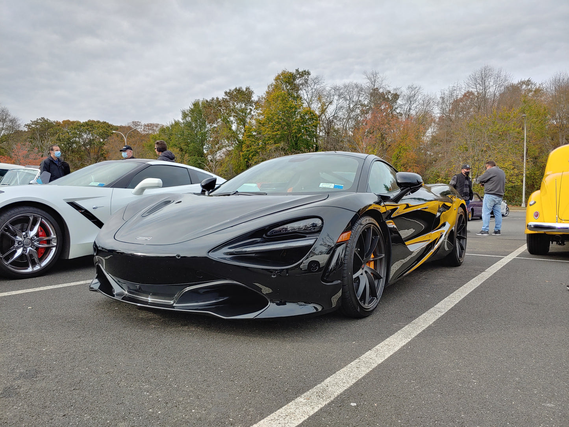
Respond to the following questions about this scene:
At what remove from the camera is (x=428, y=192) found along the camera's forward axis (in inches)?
173

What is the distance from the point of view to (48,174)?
7.08 metres

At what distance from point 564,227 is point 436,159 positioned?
3671 cm

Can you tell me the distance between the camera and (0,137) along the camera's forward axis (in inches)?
1586

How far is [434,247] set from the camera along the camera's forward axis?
168 inches

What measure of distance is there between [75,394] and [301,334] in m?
1.28

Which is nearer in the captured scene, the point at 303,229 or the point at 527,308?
the point at 303,229

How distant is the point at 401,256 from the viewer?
3.44 metres

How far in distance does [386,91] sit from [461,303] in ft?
137

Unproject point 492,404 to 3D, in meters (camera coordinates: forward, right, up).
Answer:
(1.74, 0.89, -0.82)

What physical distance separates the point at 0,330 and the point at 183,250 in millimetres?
1253

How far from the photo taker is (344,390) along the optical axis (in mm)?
1850

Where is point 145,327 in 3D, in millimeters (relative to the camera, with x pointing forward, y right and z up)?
(2570, -880, -722)

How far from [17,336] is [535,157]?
48.3 metres

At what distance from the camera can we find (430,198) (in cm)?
428

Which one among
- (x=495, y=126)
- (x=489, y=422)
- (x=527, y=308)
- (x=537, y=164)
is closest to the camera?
(x=489, y=422)

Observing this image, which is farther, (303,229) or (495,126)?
(495,126)

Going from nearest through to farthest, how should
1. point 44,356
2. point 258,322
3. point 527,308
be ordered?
point 44,356 → point 258,322 → point 527,308

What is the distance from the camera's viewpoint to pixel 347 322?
2783 mm

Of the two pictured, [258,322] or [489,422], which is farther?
[258,322]

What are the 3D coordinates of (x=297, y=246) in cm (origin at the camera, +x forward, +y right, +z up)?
(242, 8, -20)

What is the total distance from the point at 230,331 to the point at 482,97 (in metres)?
44.0

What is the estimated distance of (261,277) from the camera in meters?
2.33
